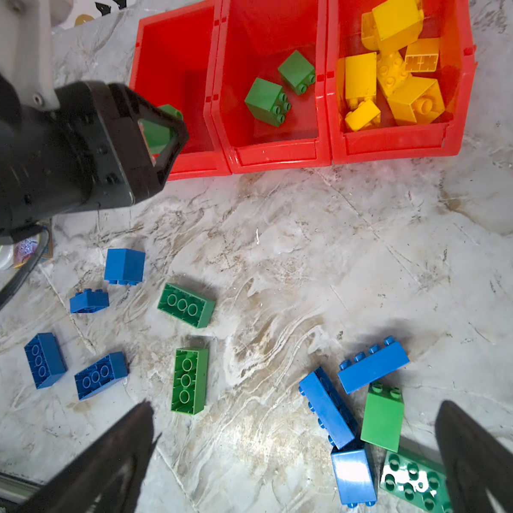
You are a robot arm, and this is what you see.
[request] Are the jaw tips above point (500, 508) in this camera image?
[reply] Yes
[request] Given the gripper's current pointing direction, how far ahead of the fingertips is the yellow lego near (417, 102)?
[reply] 24.4 centimetres
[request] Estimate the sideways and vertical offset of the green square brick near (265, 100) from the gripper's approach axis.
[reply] Left by 3.1 centimetres, then up by 8.6 centimetres
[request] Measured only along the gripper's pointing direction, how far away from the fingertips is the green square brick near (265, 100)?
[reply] 31.5 centimetres
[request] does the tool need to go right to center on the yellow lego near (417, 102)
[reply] Yes
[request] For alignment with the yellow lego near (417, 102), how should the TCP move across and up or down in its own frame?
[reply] Right by 12.0 centimetres, then up by 8.5 centimetres
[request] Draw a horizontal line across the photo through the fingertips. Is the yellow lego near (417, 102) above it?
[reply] Yes
